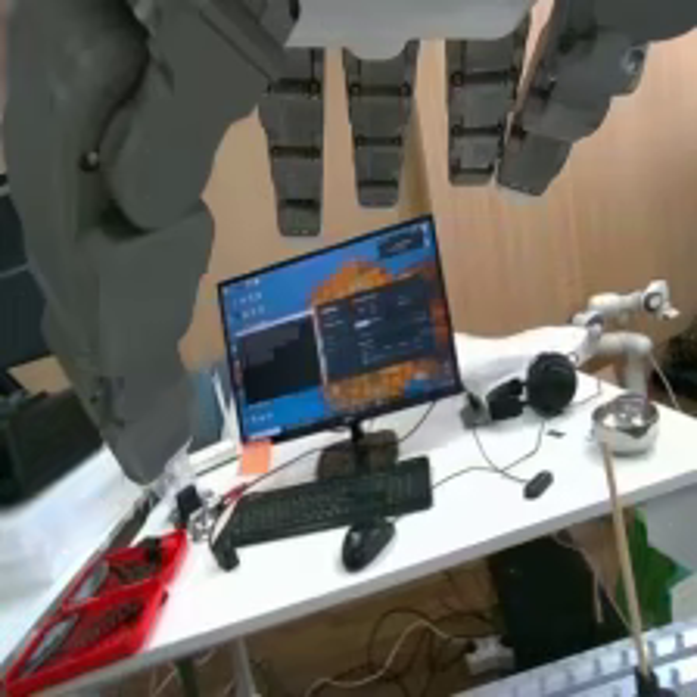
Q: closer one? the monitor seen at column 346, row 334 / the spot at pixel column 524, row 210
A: Closer: the monitor seen at column 346, row 334
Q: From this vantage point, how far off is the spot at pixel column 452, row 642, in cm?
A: Approximately 152.6 centimetres.
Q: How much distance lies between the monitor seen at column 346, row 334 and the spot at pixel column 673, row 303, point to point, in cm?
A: The distance is about 264.4 centimetres.
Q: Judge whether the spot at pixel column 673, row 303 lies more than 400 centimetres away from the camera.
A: No.
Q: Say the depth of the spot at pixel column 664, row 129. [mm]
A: Estimated at 2581 millimetres.
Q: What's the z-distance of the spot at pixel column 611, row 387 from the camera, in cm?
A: About 101.3 centimetres.
